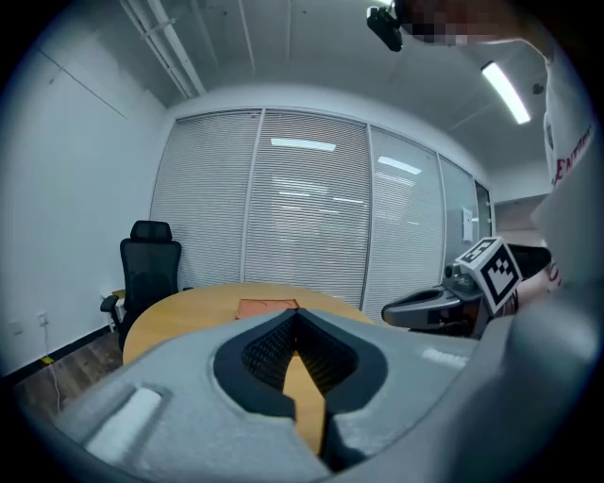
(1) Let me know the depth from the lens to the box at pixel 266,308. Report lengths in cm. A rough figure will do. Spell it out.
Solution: fifty-one centimetres
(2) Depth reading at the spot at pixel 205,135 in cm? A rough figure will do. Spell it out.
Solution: one hundred ten centimetres
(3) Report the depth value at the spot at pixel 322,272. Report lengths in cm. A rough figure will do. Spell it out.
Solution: one hundred nineteen centimetres
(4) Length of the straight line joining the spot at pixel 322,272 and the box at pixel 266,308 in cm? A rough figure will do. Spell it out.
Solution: seventy-five centimetres
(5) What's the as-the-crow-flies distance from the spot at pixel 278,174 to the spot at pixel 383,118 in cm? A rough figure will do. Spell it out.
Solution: one hundred forty-seven centimetres
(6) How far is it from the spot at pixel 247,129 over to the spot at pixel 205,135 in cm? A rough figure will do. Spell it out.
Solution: forty-six centimetres
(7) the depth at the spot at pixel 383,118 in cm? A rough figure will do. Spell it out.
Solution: one hundred twenty-four centimetres
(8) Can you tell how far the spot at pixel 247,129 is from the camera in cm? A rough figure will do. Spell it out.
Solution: one hundred thirteen centimetres
